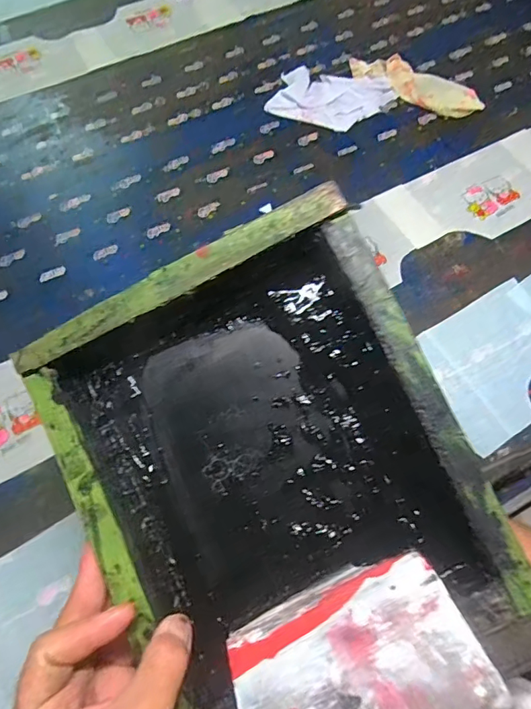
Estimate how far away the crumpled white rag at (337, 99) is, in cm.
73.5
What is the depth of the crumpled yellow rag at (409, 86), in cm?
75.0
